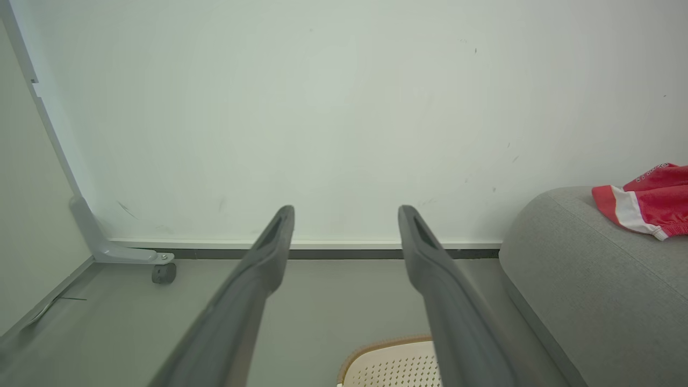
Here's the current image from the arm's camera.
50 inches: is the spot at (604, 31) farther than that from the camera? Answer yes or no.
No.
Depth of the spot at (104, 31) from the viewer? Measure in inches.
19.4 inches.
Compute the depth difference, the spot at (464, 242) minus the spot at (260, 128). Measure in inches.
8.1 inches.
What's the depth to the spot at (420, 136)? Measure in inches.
25.6 inches.
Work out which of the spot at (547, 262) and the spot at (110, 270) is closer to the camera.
The spot at (547, 262).
